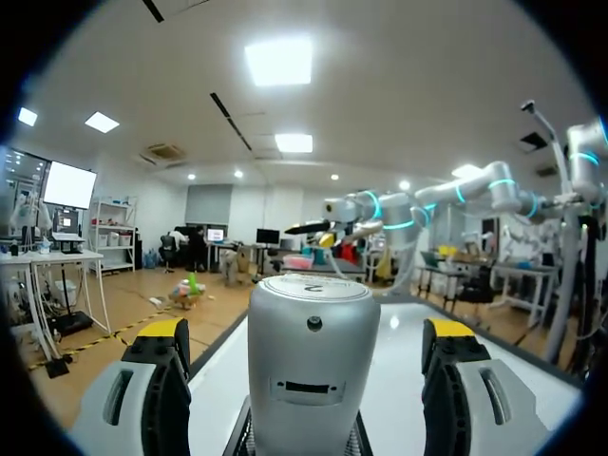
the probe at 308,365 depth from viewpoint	0.05m.
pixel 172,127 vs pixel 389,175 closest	Pixel 172,127.
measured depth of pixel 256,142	3.14m.
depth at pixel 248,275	3.73m.
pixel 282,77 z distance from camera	1.55m.
